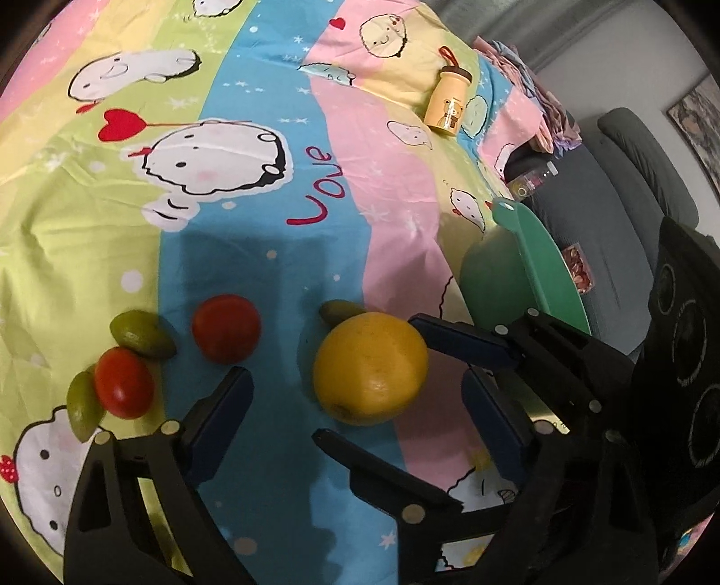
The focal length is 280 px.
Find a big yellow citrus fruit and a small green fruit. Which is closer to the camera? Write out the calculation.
Big yellow citrus fruit: at (370, 368), depth: about 10.7 cm
Small green fruit: at (339, 312), depth: about 15.1 cm
Depths: 10.7 < 15.1
Closer: big yellow citrus fruit
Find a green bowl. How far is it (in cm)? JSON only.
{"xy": [504, 275], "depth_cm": 16.4}
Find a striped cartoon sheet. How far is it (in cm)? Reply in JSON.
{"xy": [387, 149], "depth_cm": 27.8}
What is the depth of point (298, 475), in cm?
11.0
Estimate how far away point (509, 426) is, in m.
0.072
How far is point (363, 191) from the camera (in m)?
0.198
